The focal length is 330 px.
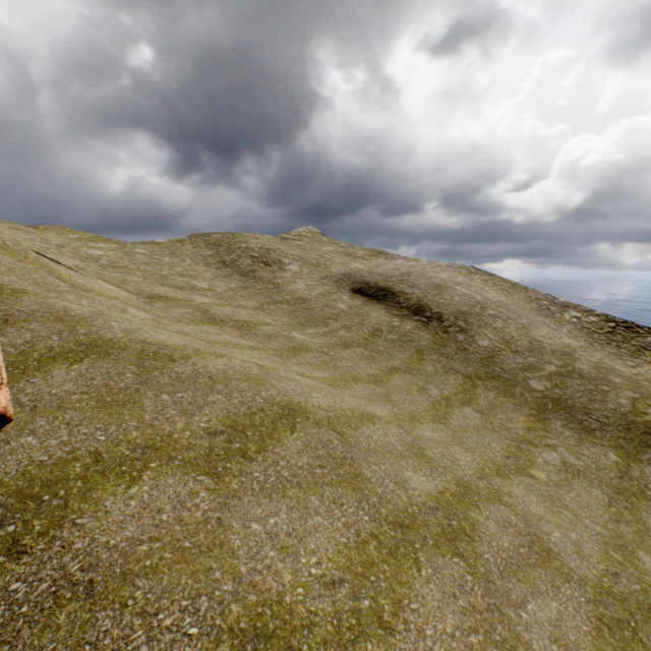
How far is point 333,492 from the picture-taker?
19.3ft

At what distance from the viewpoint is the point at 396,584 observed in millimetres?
4703

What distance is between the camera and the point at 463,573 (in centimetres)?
550

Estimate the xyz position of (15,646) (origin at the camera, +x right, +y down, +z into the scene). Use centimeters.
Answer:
(-293, 304, 308)

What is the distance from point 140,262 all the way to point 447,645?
25.2m

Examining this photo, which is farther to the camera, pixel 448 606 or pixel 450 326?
pixel 450 326

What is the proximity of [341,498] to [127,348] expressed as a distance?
18.4 ft

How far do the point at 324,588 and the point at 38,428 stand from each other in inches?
189

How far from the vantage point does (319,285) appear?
86.5 ft

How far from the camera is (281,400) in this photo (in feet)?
25.1

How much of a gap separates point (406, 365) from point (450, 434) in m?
5.85

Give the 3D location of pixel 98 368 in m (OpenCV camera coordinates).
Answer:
(-4.55, 0.87, 6.52)

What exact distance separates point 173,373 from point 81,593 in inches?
164

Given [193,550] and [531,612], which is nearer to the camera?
[193,550]

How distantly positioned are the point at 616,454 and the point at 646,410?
3.61 metres

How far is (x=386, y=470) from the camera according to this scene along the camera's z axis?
7.12 meters

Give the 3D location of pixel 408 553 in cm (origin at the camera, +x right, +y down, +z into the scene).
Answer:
(136, 374, 533)

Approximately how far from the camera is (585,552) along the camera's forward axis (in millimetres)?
7578

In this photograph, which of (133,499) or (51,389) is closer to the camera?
(133,499)

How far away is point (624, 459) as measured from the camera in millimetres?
12477

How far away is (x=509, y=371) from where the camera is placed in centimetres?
1700

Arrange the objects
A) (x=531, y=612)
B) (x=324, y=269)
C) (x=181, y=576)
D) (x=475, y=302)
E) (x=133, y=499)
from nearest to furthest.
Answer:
(x=181, y=576), (x=133, y=499), (x=531, y=612), (x=475, y=302), (x=324, y=269)

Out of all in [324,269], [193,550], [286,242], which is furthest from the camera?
[286,242]
